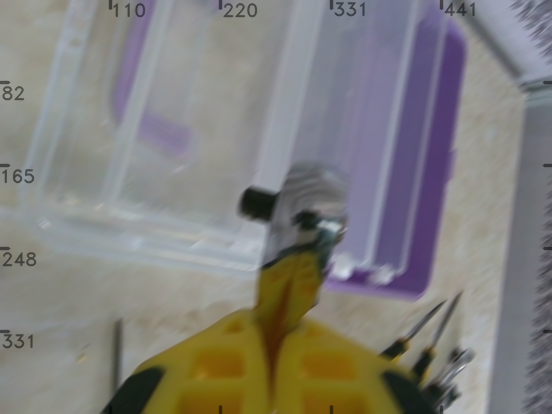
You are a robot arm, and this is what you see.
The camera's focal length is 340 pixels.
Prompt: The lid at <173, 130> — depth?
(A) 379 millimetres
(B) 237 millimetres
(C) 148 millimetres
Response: (B)

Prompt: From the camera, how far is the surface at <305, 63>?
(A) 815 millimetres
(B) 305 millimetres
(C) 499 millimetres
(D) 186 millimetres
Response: (B)

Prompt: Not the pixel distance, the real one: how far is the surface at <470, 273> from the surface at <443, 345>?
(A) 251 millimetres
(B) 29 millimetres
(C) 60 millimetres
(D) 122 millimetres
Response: (D)

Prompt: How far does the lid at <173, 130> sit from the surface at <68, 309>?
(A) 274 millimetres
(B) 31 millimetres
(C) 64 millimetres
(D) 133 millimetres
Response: (D)

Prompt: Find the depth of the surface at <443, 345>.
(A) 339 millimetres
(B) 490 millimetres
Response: (B)

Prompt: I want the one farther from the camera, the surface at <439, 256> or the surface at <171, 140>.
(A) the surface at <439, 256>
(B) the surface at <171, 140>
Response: (A)

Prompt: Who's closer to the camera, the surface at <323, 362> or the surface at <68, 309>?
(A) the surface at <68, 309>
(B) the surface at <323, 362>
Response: (B)

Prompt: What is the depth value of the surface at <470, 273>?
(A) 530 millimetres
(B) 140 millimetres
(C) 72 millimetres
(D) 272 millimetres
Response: (A)

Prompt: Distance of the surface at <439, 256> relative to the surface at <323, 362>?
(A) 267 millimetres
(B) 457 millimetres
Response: (B)

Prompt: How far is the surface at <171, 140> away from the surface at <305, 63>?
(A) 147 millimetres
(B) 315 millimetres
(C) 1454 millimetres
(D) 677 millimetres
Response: (A)

